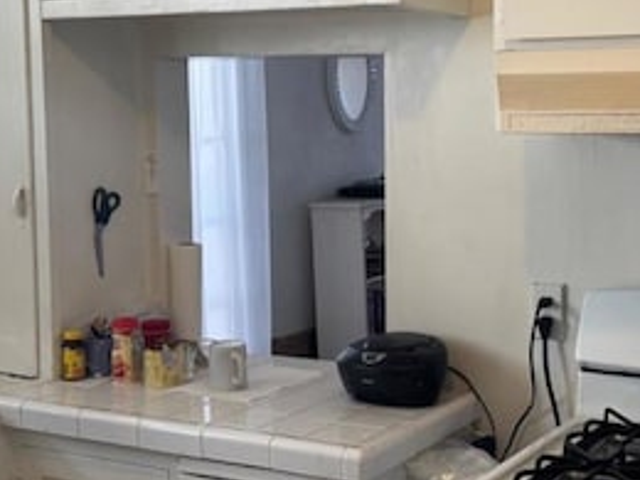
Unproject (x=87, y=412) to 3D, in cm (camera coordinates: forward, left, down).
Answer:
(222, 45, 33)

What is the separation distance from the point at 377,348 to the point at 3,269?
0.92m

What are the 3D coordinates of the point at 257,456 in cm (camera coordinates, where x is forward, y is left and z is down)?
(200, 11, 38)

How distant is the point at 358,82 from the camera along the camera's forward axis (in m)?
4.15

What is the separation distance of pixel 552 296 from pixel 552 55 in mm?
562

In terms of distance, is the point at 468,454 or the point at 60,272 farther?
the point at 60,272

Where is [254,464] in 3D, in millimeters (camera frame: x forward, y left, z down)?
(2014, 113, 398)

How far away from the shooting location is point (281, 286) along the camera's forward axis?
12.6ft

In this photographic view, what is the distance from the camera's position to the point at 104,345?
2.51 m

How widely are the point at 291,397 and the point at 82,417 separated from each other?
405 millimetres

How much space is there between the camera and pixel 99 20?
2578mm

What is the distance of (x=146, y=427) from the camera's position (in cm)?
213

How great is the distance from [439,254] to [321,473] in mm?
586

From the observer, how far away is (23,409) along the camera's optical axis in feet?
7.54

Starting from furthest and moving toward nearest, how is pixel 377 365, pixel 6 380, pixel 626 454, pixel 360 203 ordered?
pixel 360 203 > pixel 6 380 > pixel 377 365 > pixel 626 454

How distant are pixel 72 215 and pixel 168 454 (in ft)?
2.20

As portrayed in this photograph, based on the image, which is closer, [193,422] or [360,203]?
[193,422]

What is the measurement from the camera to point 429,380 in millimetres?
2156

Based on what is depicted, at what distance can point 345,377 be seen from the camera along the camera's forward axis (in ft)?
7.31

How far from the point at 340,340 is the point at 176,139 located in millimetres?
1228

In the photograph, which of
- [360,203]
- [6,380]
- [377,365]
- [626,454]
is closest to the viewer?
[626,454]

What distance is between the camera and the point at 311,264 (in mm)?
3984
